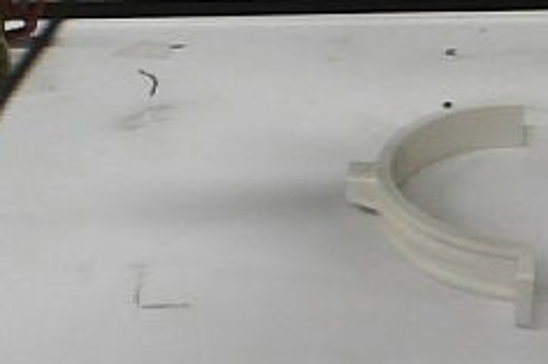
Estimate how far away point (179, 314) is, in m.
0.400
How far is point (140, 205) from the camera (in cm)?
46.7
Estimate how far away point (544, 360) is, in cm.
37.5
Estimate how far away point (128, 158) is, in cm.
50.6
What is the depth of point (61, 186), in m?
0.483
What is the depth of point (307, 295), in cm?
40.9
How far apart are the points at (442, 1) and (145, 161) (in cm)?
23.2
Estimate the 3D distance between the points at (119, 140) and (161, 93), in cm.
5.1
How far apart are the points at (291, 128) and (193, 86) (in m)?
0.071
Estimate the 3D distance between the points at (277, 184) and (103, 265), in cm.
8.7
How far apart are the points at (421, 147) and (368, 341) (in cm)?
12.0
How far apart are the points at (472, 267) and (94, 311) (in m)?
0.134
